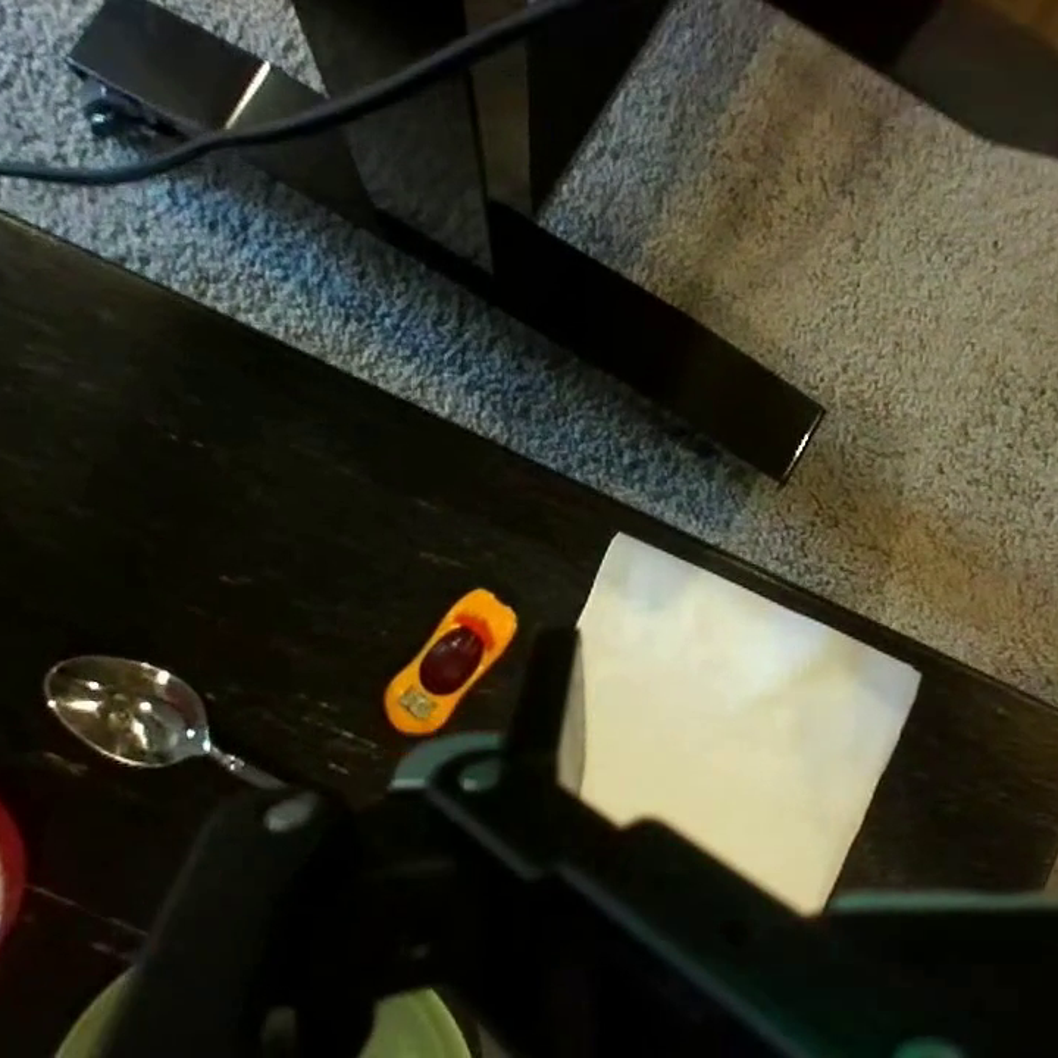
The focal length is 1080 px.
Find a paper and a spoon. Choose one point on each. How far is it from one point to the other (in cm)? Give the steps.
Paper: at (754, 691), depth ≈ 52.0 cm
Spoon: at (130, 710), depth ≈ 46.9 cm
Gap in the image plane ≈ 27.5 cm
Depth gap = 52.0 − 46.9 = 5.1 cm
Distance = √(gap in the image plane² + depth gap²) = √(27.5² + 5.1²) = 28.0 cm
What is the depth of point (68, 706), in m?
0.468
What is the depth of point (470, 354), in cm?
93.1
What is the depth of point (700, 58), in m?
0.964
